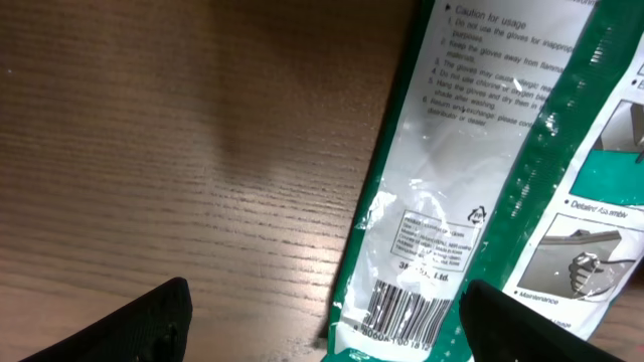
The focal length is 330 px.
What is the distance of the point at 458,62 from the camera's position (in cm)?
11.6

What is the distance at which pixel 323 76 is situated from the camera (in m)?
0.126

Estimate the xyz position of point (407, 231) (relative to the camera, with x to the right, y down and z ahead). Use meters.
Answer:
(0.035, 0.021, 0.139)

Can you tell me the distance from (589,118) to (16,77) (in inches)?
8.53

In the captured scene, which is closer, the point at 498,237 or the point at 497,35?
the point at 497,35

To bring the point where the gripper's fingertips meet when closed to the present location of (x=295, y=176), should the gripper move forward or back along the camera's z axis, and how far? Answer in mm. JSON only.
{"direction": "forward", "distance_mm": 44}

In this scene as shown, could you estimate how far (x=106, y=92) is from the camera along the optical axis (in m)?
0.126

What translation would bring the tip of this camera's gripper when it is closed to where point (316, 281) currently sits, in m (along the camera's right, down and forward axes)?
(-0.003, 0.014, 0.062)

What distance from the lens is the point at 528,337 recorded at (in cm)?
6.4

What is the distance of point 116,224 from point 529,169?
6.97 inches

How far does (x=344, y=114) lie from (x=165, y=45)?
0.072 meters

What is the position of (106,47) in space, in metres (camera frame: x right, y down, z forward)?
(-0.082, -0.050, 0.121)

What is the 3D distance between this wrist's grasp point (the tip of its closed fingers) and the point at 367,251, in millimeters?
54

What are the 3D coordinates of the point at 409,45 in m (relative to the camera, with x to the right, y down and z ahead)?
(0.032, -0.051, 0.121)

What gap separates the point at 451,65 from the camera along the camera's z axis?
0.383ft

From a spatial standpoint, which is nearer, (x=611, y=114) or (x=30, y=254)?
(x=611, y=114)

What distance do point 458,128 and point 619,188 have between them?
70 millimetres

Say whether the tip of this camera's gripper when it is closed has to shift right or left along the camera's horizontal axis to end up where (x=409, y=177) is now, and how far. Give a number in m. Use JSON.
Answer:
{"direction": "right", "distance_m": 0.035}

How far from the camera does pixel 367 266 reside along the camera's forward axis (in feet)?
0.483

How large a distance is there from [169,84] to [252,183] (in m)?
0.050

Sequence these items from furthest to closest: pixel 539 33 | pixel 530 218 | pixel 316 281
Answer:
pixel 316 281
pixel 530 218
pixel 539 33

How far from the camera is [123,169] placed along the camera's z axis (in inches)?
5.41

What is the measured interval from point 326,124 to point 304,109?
0.011 metres

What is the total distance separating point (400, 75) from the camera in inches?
4.92

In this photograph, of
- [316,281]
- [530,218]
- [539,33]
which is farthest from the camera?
[316,281]

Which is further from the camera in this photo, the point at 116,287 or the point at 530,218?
the point at 116,287

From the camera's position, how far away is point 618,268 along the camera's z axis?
0.465 ft
